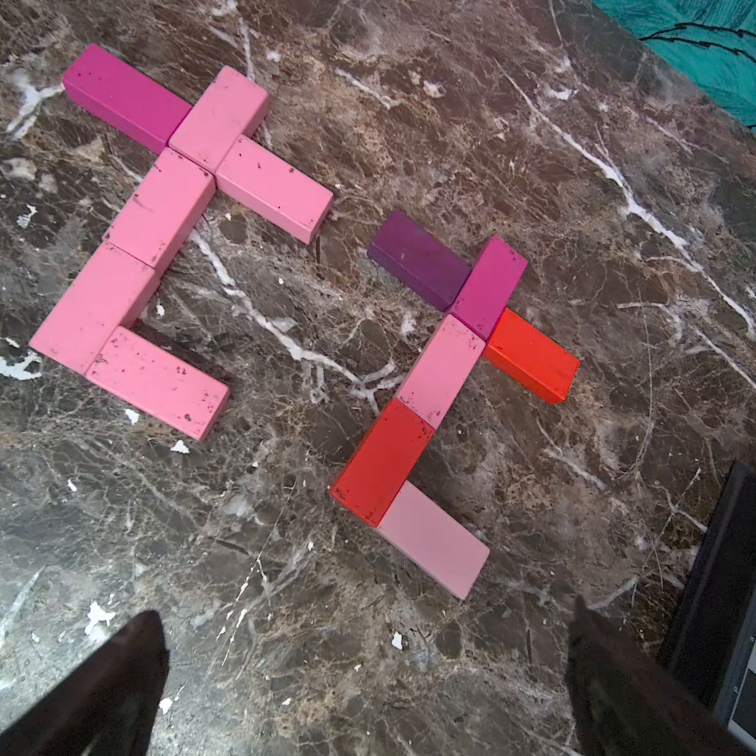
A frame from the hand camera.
Q1. What up/down adjustment of the end effector, in its own frame, centers it on the magenta block at (x=106, y=85)? No need to be exact.
A1. up 5 inches

Q2. How much more forward travel do the fingers need to be level with the magenta block at (x=106, y=85)? No need to be exact.
A2. roughly 8 inches

Q3. hand lined up w/ the pale pink block at (x=417, y=526) to within 2 inches? (yes/no)
A3. no

Q4. How far is the red foot block at (x=366, y=486) from the end effector fingertips? No need to be exact.
A4. roughly 5 inches

Q5. Align with the magenta block at (x=106, y=85): left or right?
A5. left

